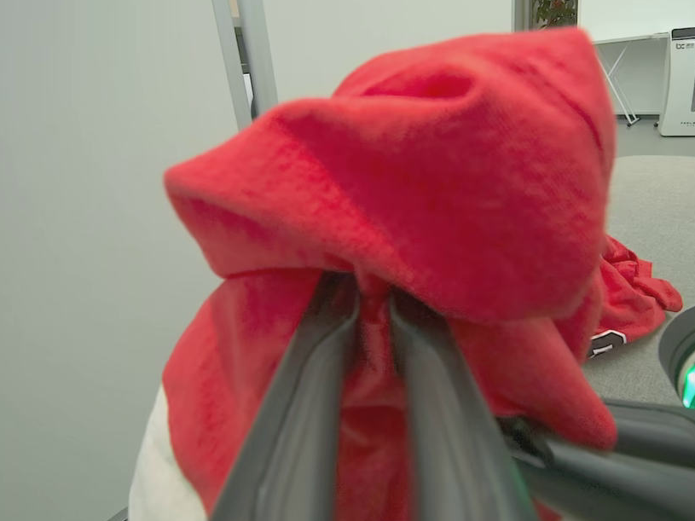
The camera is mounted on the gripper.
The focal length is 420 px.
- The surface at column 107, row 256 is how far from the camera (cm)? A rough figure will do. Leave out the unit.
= 56
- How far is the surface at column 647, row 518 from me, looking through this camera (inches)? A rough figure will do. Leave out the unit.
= 3
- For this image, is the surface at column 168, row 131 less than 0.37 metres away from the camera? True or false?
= false
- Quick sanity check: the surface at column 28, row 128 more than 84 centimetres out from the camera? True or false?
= false
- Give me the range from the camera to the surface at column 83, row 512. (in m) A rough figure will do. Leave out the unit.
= 0.60
